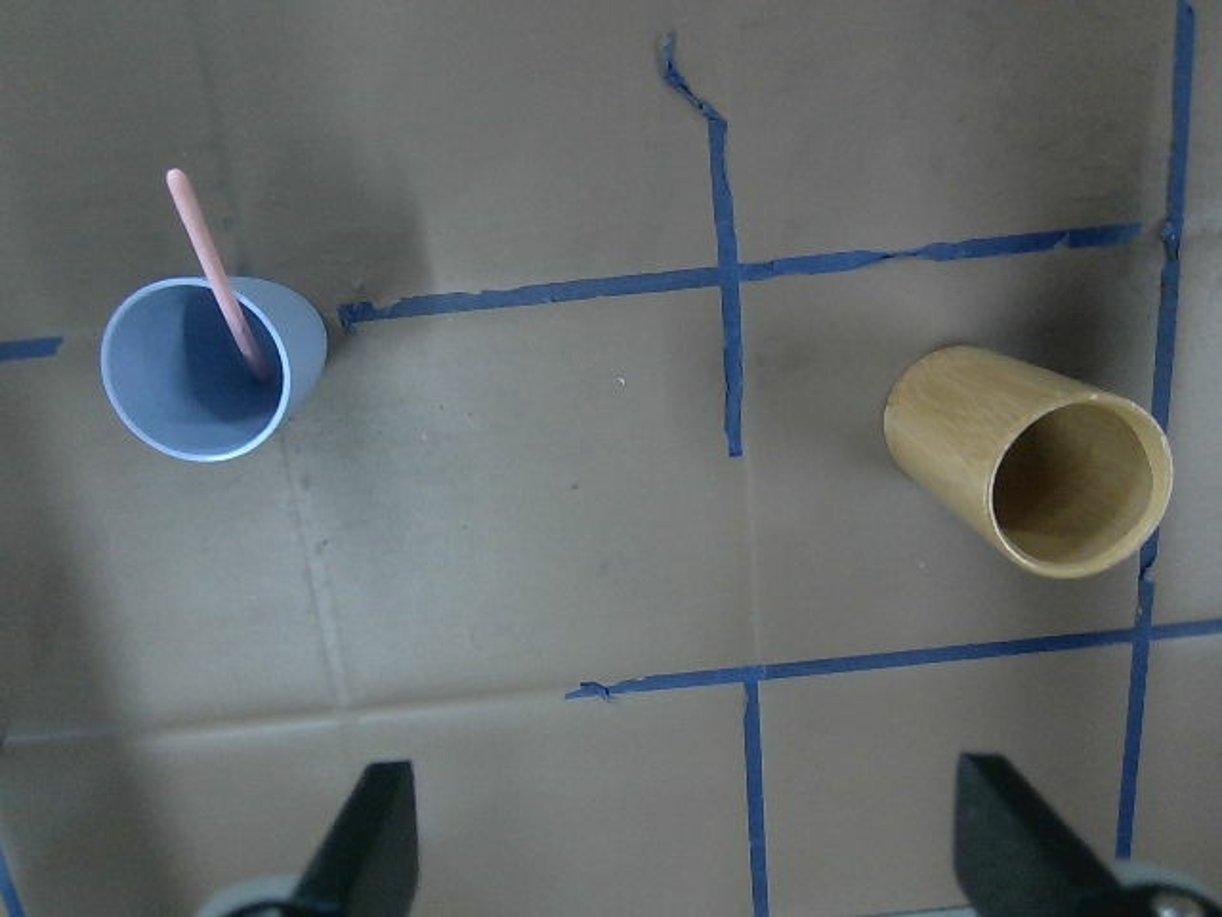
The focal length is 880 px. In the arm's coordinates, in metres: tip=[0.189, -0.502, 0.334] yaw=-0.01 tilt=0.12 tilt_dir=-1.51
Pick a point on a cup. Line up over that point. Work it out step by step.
Cup: pixel (1051, 463)
Where the gripper would land: (632, 434)
Error right in the image ~ 0.213 m
Error up in the image ~ -0.011 m
Image right, in the arm's axes = (cos(yaw), sin(yaw)) = (cos(-0.01), sin(-0.01)) = (1.000, -0.010)
Image up, in the arm's axes = (-sin(yaw), cos(yaw)) = (0.010, 1.000)
Move = error right * image right + error up * image up = 0.213 * (1.000, -0.010) + (-0.011) * (0.010, 1.000) = (0.213, -0.013) m
New position = tip + move = (0.189, -0.502) + (0.213, -0.013) = (0.402, -0.515) m
Distance to move = sqrt(0.213**2 + (-0.013)**2) = 0.213 m
Already lined up (within 0.02 m)? 0.213 >= 0.02, so no
